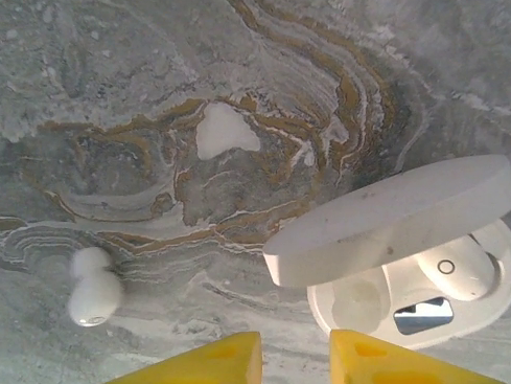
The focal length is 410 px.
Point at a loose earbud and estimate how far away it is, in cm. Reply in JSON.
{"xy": [95, 286], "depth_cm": 14.9}
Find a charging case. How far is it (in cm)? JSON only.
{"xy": [397, 221], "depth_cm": 7.6}
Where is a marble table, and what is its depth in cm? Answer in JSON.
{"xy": [106, 72], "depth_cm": 13.7}
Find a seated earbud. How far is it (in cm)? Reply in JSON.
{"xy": [457, 266], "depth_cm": 10.4}
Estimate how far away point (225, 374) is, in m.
0.070
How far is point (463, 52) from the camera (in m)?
0.117
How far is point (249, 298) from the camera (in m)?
0.144
